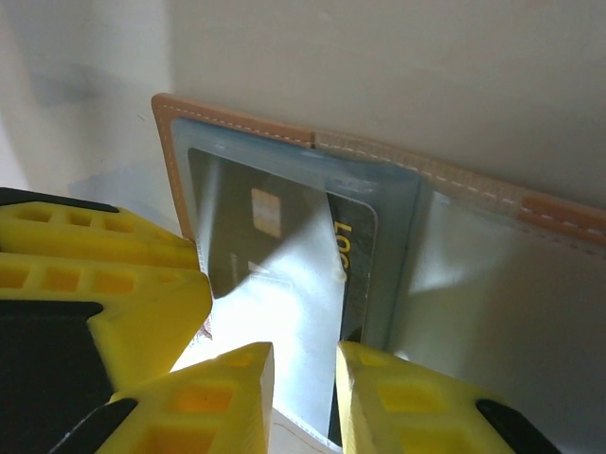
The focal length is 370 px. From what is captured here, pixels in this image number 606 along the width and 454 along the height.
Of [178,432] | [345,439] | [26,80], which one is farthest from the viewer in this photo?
[26,80]

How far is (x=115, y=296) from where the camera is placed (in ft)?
0.307

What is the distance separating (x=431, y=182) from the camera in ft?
0.236

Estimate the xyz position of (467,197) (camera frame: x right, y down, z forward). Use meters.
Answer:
(0.031, -0.006, 0.069)

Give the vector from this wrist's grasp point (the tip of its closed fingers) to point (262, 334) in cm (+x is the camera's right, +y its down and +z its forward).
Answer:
(-1.3, -0.1, 1.8)

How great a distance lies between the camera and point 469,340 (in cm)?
7.9

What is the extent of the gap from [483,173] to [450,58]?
0.021m

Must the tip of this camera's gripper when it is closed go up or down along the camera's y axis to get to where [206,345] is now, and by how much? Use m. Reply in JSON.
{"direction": "down", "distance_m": 0.022}

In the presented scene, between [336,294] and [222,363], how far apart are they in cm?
2.9

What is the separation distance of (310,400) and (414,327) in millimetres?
45

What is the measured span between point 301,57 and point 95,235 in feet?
0.280

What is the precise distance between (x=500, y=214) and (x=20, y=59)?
0.222 meters

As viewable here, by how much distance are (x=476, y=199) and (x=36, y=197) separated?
5.35 inches

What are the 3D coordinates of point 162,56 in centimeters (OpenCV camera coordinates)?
(-4.1, -5.1, 10.9)

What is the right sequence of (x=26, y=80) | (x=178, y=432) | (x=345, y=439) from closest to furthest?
1. (x=178, y=432)
2. (x=345, y=439)
3. (x=26, y=80)

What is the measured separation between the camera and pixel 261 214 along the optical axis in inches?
3.47

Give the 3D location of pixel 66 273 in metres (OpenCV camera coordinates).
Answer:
(-0.062, 0.012, 0.097)

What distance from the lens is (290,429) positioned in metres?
0.163

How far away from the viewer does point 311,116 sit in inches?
3.32

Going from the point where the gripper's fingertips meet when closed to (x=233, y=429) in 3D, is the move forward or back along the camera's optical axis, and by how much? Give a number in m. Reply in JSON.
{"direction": "back", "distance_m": 0.039}

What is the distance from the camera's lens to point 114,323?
0.086 meters

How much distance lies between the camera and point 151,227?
0.132m

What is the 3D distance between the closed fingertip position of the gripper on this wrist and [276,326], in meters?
0.015

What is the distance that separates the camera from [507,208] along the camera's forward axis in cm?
6.5

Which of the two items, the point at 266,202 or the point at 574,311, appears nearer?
the point at 574,311

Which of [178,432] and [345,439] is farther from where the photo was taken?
[345,439]
